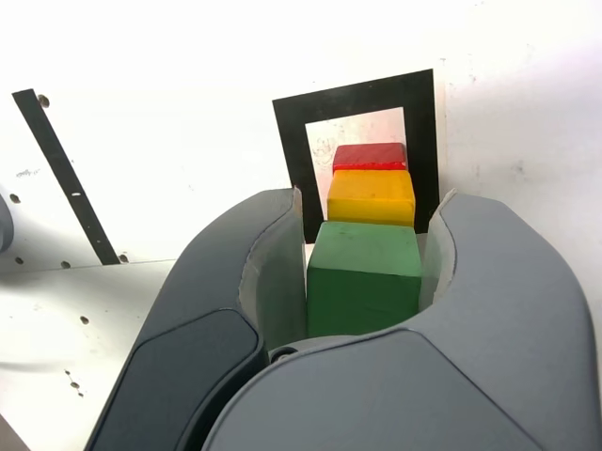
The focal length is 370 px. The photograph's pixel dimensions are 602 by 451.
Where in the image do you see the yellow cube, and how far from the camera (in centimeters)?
(371, 198), 17.0 centimeters

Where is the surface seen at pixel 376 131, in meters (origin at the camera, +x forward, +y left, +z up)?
(0.232, -0.050, 0.060)

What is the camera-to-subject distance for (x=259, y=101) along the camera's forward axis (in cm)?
23.6

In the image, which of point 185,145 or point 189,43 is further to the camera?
point 185,145

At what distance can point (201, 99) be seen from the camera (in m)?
0.24

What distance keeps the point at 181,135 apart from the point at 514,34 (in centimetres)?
21.1

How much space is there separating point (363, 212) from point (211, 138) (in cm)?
13.4

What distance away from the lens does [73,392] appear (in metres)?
0.43

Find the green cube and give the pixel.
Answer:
(363, 283)

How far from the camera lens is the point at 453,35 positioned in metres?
0.20

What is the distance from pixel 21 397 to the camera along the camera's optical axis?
1.519 ft

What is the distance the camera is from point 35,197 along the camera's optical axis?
1.006 feet

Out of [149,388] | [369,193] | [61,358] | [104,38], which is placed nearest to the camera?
[149,388]

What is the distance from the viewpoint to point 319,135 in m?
0.24

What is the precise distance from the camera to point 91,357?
15.60 inches

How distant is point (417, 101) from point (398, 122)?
0.02m

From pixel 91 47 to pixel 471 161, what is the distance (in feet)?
0.84

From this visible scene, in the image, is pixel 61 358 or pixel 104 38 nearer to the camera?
pixel 104 38

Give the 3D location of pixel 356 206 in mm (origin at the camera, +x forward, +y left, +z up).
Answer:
(172, -27, 9)

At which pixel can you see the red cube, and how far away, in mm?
[369,158], 209 mm
